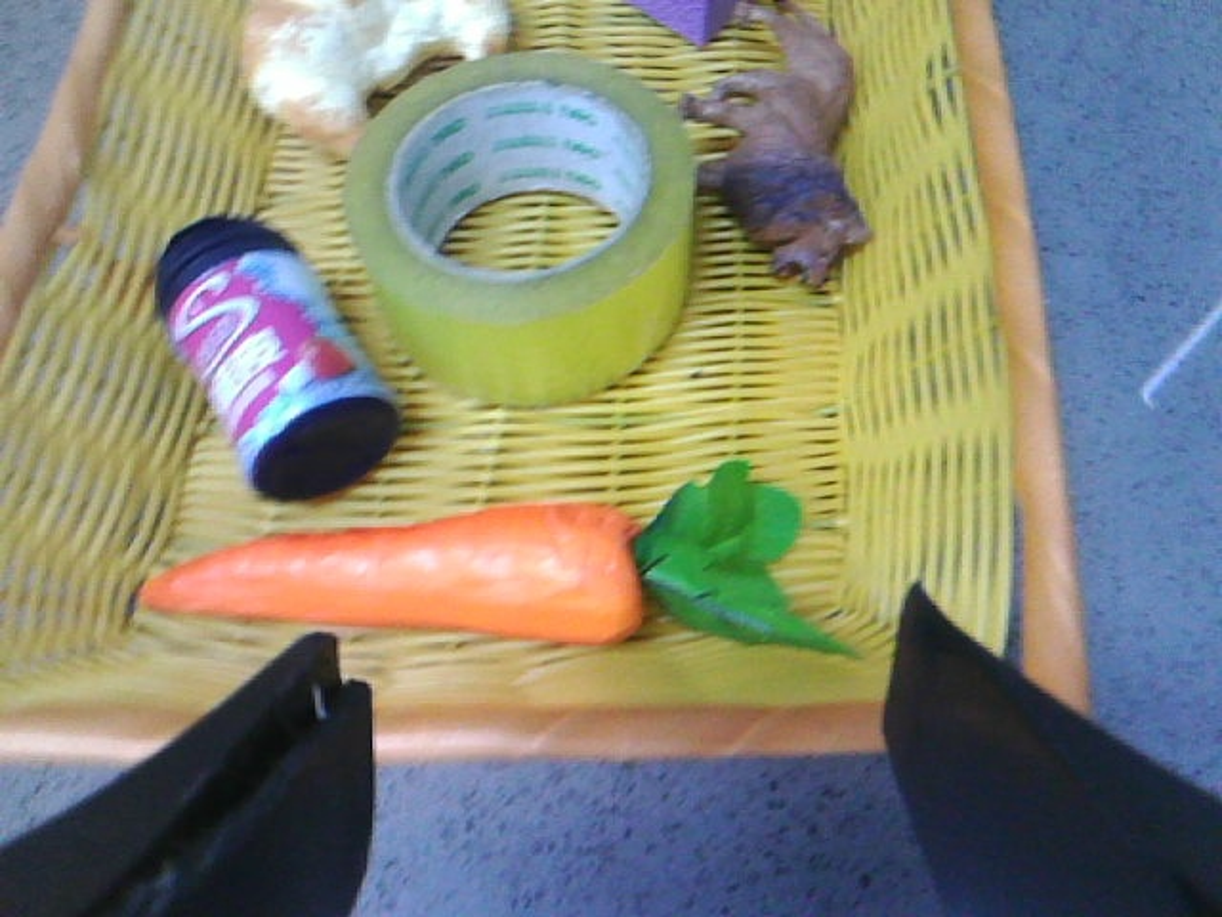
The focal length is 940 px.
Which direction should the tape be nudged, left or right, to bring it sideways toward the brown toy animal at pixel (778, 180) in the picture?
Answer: right
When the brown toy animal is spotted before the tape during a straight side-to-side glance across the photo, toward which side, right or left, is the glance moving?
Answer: left
